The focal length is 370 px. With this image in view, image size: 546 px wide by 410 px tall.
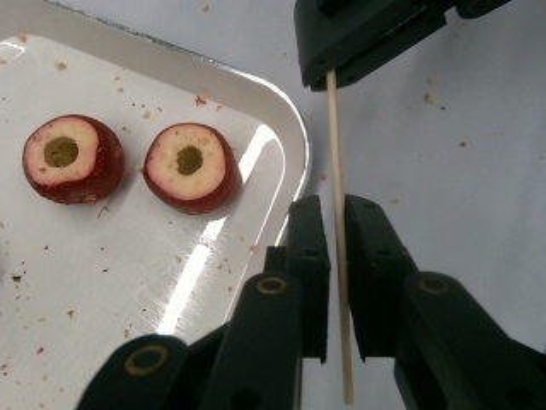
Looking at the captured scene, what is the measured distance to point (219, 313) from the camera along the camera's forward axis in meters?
0.133

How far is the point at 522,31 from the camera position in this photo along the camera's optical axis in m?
0.152

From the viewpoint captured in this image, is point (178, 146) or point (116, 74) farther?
point (116, 74)

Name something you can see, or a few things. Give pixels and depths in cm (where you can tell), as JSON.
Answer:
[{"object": "tray", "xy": [296, 128], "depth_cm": 13.2}, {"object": "skewer", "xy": [338, 205]}]

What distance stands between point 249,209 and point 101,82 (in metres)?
0.079

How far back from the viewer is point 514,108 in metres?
0.146

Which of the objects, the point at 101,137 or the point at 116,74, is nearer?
the point at 101,137

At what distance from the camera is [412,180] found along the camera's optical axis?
0.142m

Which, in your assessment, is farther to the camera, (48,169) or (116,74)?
(116,74)

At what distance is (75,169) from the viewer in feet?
0.406

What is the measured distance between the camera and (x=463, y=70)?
5.91 inches

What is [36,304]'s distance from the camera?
0.443 ft

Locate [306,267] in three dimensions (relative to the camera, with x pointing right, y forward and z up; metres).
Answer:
(0.006, 0.071, -0.012)

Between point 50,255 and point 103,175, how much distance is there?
0.126ft

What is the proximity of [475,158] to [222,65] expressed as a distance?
10.4 centimetres

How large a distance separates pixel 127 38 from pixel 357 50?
0.293ft

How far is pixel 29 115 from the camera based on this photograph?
0.490ft

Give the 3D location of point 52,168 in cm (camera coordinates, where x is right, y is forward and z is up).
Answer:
(-7.2, 12.4, 1.2)
